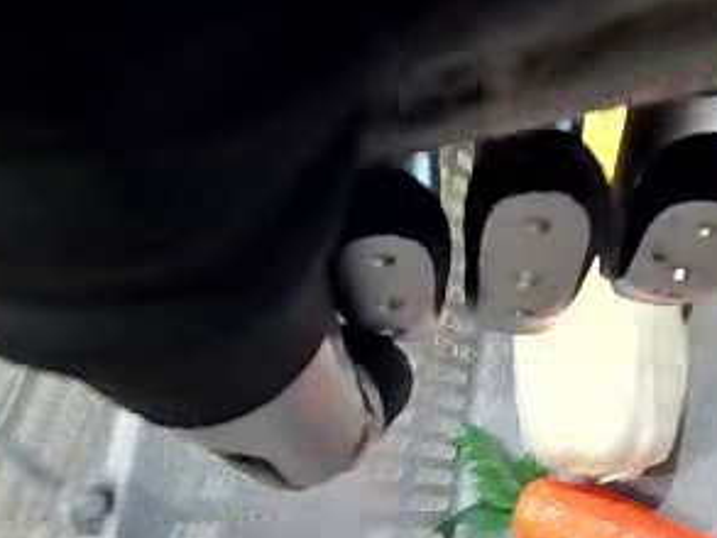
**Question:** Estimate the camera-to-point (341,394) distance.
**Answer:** About 9.7 centimetres

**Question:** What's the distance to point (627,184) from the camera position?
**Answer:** About 9.8 centimetres

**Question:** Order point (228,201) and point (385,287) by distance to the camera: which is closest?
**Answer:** Point (228,201)

